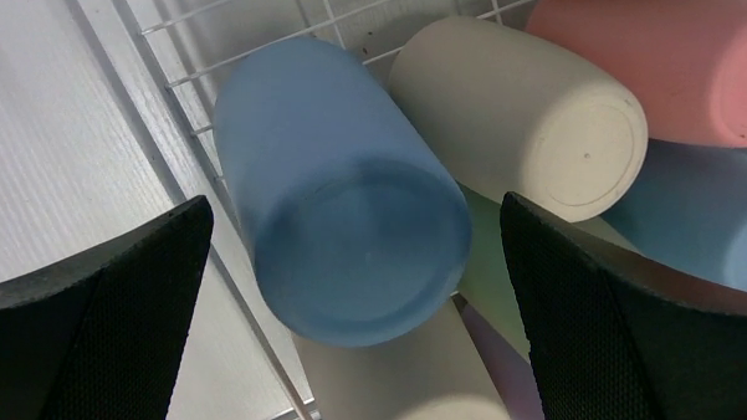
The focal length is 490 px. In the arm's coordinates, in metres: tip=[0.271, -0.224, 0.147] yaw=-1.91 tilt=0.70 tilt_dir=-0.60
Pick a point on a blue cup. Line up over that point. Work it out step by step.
Blue cup: pixel (354, 216)
Where the gripper would land: (352, 204)
Gap right in the image ≈ -0.005 m
Gap up in the image ≈ 0.005 m (as if seen from straight overhead; perspective puts the point's pixel below the landing spot)
Image right, in the arm's axes = (cos(yaw), sin(yaw)) = (cos(-1.91), sin(-1.91)) = (-0.333, -0.943)
Image up, in the arm's axes = (-sin(yaw), cos(yaw)) = (0.943, -0.333)
Move = gap right × image right + gap up × image up = -0.005 × (-0.333, -0.943) + 0.005 × (0.943, -0.333) = (0.006, 0.003) m
Goal = tip + move = (0.271, -0.224) + (0.006, 0.003) = (0.277, -0.221) m
Length of the move = √(0.006² + 0.003²) = 0.007 m
Already lined up (within 0.02 m)? 0.007 < 0.02, so yes
